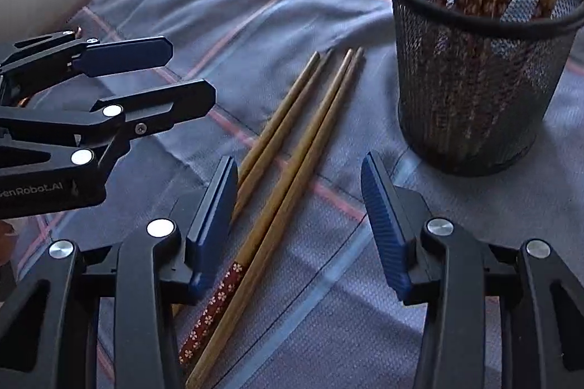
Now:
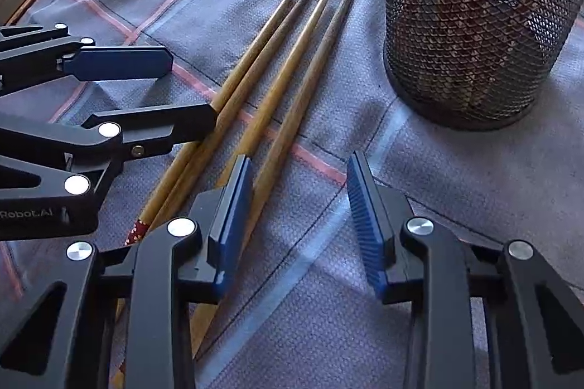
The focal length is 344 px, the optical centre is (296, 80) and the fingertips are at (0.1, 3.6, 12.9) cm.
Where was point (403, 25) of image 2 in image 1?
[413, 87]
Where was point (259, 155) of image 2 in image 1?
[291, 195]
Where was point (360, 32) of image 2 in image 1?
[378, 89]
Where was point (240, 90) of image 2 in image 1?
[275, 139]
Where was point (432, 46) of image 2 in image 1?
[436, 106]
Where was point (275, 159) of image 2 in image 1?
[305, 199]
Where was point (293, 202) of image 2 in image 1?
[319, 234]
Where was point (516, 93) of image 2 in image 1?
[508, 145]
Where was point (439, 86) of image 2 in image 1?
[442, 140]
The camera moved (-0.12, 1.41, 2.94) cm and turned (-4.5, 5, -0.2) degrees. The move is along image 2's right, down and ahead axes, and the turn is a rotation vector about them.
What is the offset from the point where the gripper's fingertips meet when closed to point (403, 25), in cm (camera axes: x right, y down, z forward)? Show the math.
Match in image 1: (413, 87)
Lens distortion: too large to triangulate
Depth by eye ≈ 11.9 cm
Right of the camera ≈ 3.9 cm
Down from the camera ≈ -2.0 cm
Offset = (right, down, depth) - fingertips = (3.9, -2.0, 11.9) - (0.1, 3.6, 12.9) = (3.8, -5.6, -1.0) cm
Would the fingertips close on that exact spot? no
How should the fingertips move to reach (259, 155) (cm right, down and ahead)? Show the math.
Match in image 1: (291, 195)
Lens distortion: too large to triangulate
Depth by eye ≈ 14.0 cm
Right of the camera = (x - centre x) × depth / focal length = (259 - 296) × 14.0 / 344 = -1.5 cm
Down from the camera = (y - centre y) × depth / focal length = (155 - 80) × 14.0 / 344 = 3.1 cm
Offset = (right, down, depth) - fingertips = (-1.5, 3.1, 14.0) - (0.1, 3.6, 12.9) = (-1.6, -0.5, 1.1) cm
Would the fingertips close on that exact spot? maybe
